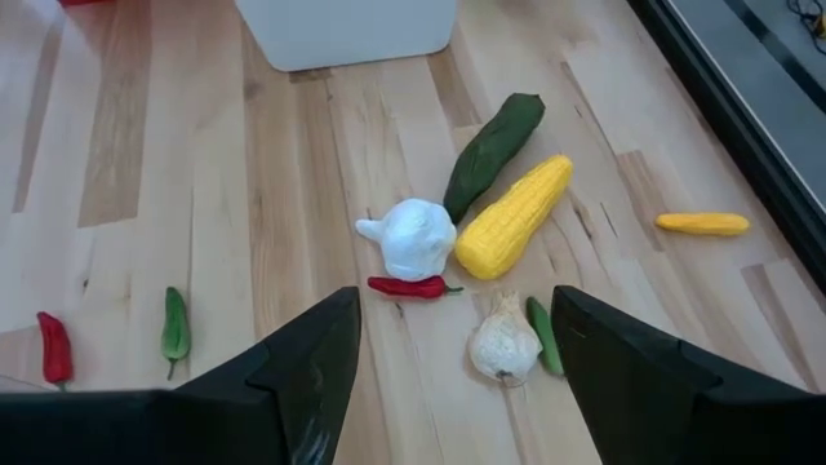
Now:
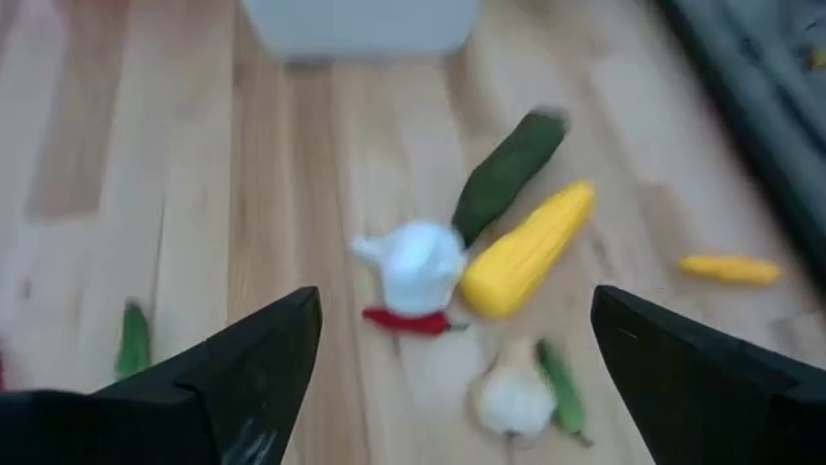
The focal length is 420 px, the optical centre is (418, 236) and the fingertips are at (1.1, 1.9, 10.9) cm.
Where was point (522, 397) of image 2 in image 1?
[511, 342]
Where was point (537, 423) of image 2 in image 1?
[526, 363]
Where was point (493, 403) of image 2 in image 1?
[486, 350]
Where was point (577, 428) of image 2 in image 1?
[560, 371]
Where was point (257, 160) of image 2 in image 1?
[269, 161]
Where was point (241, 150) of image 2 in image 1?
[255, 154]
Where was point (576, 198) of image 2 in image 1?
[552, 170]
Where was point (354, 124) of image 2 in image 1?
[352, 122]
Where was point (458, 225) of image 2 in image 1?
[450, 201]
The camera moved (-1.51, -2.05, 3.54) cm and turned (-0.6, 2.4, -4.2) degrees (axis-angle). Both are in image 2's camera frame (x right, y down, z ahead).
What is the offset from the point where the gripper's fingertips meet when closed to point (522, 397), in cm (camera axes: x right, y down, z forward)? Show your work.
Same point in image 1: (511, 342)
Lens distortion: small
Without the rotation = (511, 342) rotated by (0.6, -2.4, 4.2) degrees = (485, 342)
Shift in y = 342 − 397 = -55 px
Pixels from centre = 342 − 236 = 106 px
Depth = (focal length × move down − pixels from centre × move ahead) / shift = (420 × (-2.05) − 106 × 3.54) / (-55) = (-861 − 375.24) / (-55) = -1236.24 / (-55) = 22.5 cm
Right of the camera = (x − centre x) × depth / focal length = (522 − 418) × 22.5 / 420 = 5.6 cm
Down from the camera = (y − centre y) × depth / focal length = (397 − 236) × 22.5 / 420 = 8.6 cm
Offset = (right, down, depth) − fingertips = (5.6, 8.6, 22.5) − (1.1, 1.9, 10.9) = (4.5, 6.7, 11.6) cm
Is that point where the fingertips would close? no
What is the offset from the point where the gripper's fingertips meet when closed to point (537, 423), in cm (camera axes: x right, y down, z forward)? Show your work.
Same point in image 1: (526, 363)
Lens distortion: small
Without the rotation = (526, 363) rotated by (0.6, -2.4, 4.2) degrees = (498, 364)
Shift in y = 364 − 423 = -59 px
Pixels from centre = 364 − 236 = 128 px
Depth = (focal length × move down − pixels from centre × move ahead) / shift = (420 × (-2.05) − 128 × 3.54) / (-59) = (-861 − 453.12) / (-59) = -1314.12 / (-59) = 22.3 cm
Right of the camera = (x − centre x) × depth / focal length = (537 − 418) × 22.3 / 420 = 6.3 cm
Down from the camera = (y − centre y) × depth / focal length = (423 − 236) × 22.3 / 420 = 9.9 cm
Offset = (right, down, depth) − fingertips = (6.3, 9.9, 22.3) − (1.1, 1.9, 10.9) = (5.2, 8.0, 11.4) cm
Is that point where the fingertips would close? no
